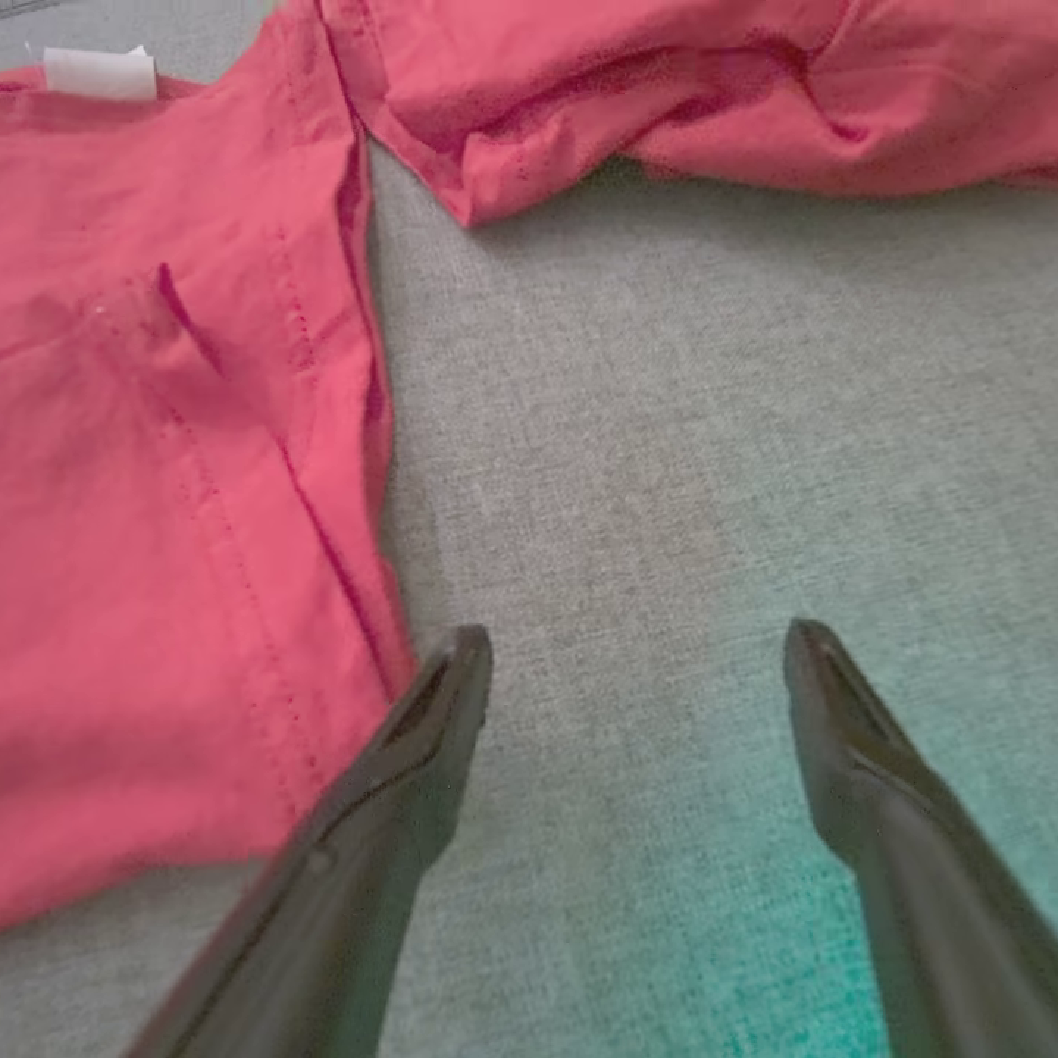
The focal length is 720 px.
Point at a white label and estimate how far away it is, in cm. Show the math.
Location: (102, 69)
Opposite edges: (44, 74), (157, 74)
Apparent size = 157 - 44 = 113 px
Real size ≈ 2.8 cm
Distance from the camera = focal length * real size / apparent size = 720 * 2.8 / 113 = 17.8 cm
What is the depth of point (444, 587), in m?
0.123
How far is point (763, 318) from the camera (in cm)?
15.1
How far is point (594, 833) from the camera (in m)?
0.106
